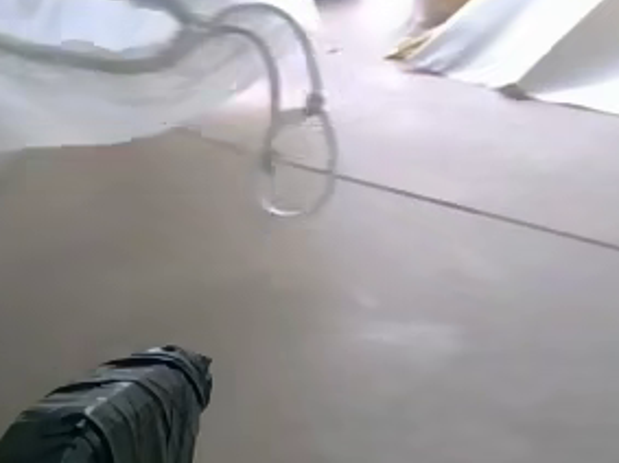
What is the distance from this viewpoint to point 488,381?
0.25 m

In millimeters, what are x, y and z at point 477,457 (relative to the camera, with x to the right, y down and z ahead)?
(44, 60, 220)

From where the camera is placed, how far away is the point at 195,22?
332 millimetres

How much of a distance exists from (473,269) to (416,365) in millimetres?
61

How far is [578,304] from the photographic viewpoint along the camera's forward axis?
0.915 ft

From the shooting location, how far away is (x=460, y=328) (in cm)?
27.5

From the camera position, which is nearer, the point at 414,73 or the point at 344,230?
the point at 344,230

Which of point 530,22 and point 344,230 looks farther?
point 530,22

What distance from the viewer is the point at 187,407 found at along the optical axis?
99 millimetres

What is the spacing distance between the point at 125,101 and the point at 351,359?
145 millimetres

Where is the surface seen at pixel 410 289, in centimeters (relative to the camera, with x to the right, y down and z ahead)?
(3.5, 2.1, 30.0)

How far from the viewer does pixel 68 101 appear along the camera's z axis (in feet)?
1.11

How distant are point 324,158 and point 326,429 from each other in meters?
0.19

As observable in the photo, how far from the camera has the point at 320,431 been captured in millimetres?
237

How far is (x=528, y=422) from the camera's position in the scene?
0.23 m

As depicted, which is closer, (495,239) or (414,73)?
(495,239)

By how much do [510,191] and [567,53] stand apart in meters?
0.16

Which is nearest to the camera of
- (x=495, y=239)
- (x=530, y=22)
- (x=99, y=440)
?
(x=99, y=440)

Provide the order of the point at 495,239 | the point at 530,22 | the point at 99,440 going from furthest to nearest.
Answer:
the point at 530,22, the point at 495,239, the point at 99,440

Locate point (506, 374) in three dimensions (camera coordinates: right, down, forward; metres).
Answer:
(0.058, 0.043, 0.250)

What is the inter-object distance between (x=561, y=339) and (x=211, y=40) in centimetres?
17.4

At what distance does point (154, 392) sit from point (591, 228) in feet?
0.88

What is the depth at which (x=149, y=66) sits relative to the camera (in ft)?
1.10
